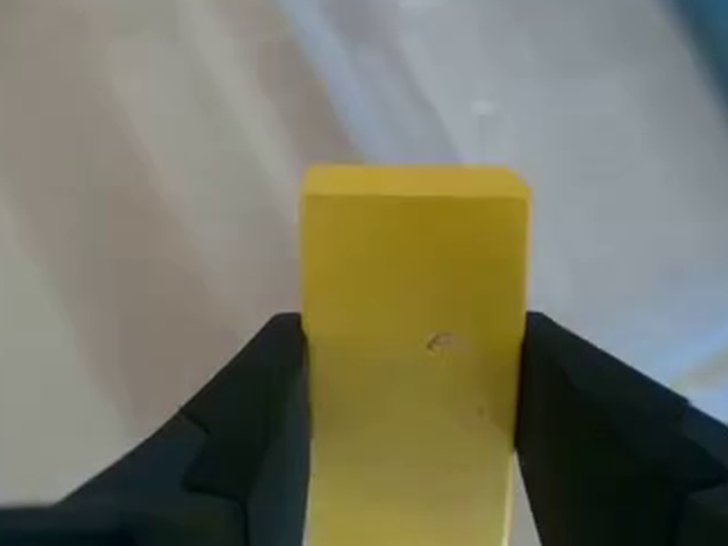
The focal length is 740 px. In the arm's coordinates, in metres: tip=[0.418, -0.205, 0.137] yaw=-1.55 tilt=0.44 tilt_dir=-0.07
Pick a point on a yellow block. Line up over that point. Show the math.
Yellow block: pixel (416, 367)
Where the gripper would land: (395, 356)
Error right in the picture ≈ 0.001 m
Error up in the picture ≈ -0.001 m
Picture right, in the arm's axes = (cos(yaw), sin(yaw)) = (cos(-1.55), sin(-1.55)) = (0.021, -1.000)
Picture up, in the arm's axes = (-sin(yaw), cos(yaw)) = (1.000, 0.021)
Move = error right · picture right + error up · picture up = 0.001 · (0.021, -1.000) + (-0.001) · (1.000, 0.021) = (-0.001, -0.001) m
Goal = tip + move = (0.418, -0.205) + (-0.001, -0.001) = (0.417, -0.206) m
Distance to move = √((-0.001)² + (-0.001)²) = 0.001 m
Lined up to begin with (within 0.02 m)? 0.001 < 0.02, so yes
